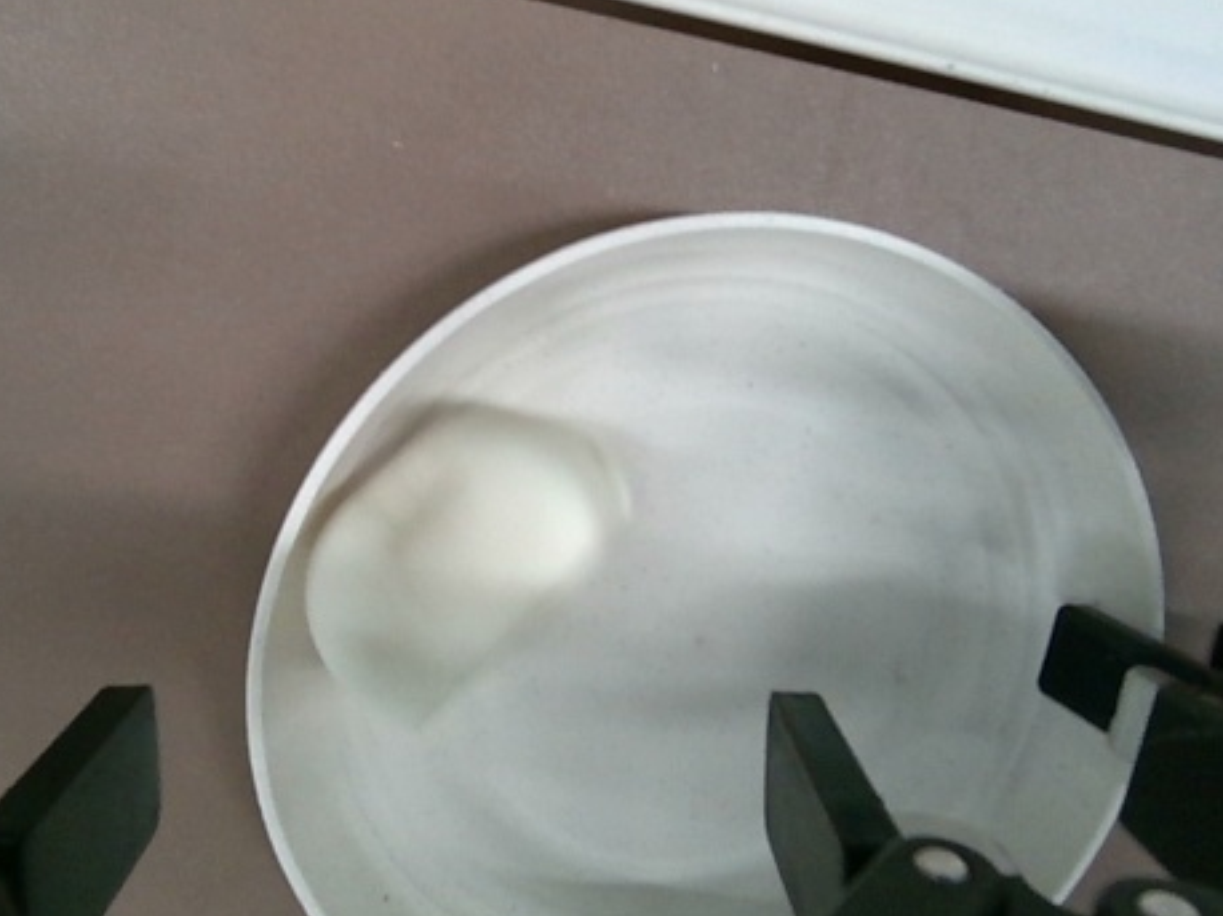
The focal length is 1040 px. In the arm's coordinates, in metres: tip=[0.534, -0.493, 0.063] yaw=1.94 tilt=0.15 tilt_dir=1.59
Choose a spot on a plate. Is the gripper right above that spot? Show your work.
Plate: at (877, 471)
Going straight down, the gripper lands at: (441, 622)
Gap right in the image ~ 0.101 m
Gap up in the image ~ 0.024 m
Image right, in the arm's axes = (cos(yaw), sin(yaw)) = (cos(1.94), sin(1.94)) = (-0.361, 0.933)
Image up, in the arm's axes = (-sin(yaw), cos(yaw)) = (-0.933, -0.361)
Move = gap right * image right + gap up * image up = 0.101 * (-0.361, 0.933) + 0.024 * (-0.933, -0.361) = (-0.059, 0.086) m
Goal = tip + move = (0.534, -0.493) + (-0.059, 0.086) = (0.475, -0.407) m
Distance to move = sqrt((-0.059)**2 + 0.086**2) = 0.104 m
Lined up (within 0.02 m)? 0.104 >= 0.02, so no
